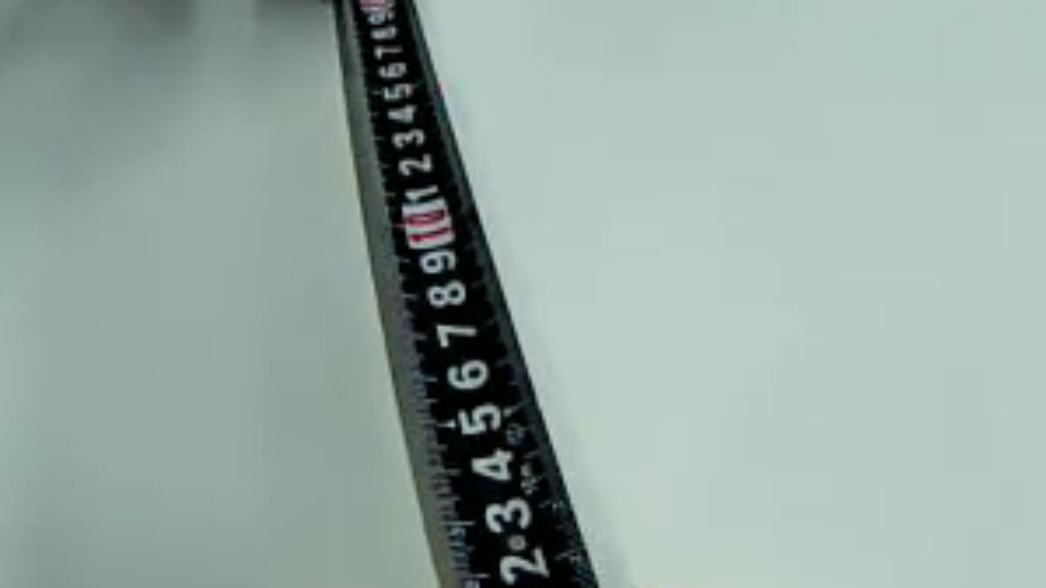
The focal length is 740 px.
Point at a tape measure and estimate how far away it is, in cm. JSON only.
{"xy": [516, 558], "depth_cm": 11.4}
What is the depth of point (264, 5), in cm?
25.4
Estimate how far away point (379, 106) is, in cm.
19.5
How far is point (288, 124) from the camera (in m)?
0.211
